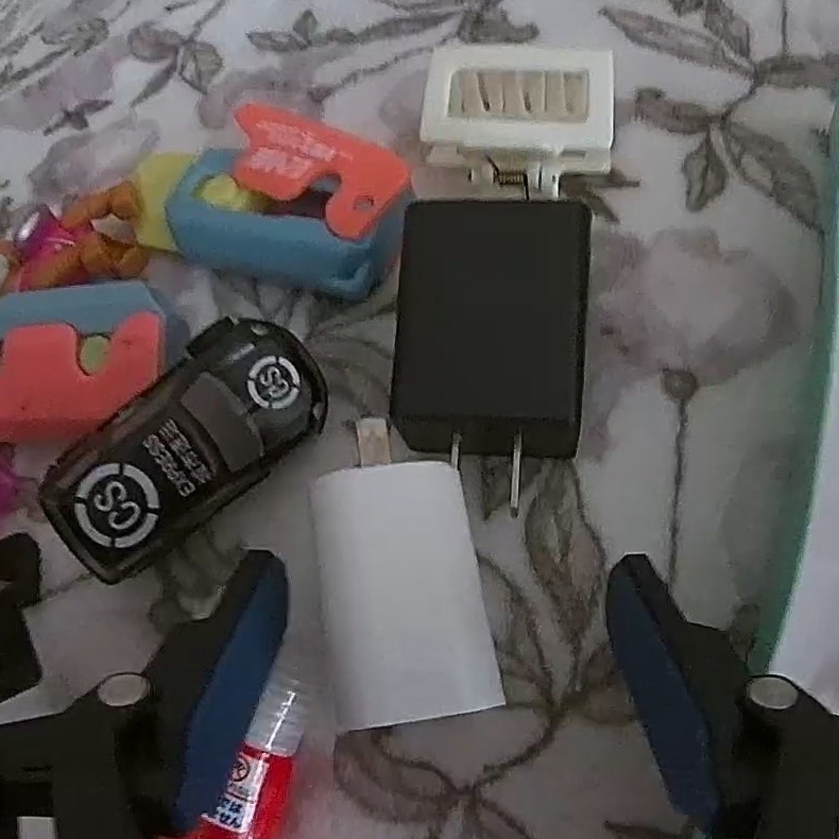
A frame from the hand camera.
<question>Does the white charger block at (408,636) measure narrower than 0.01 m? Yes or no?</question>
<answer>No</answer>
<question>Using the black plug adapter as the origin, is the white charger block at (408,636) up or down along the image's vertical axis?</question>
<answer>Down</answer>
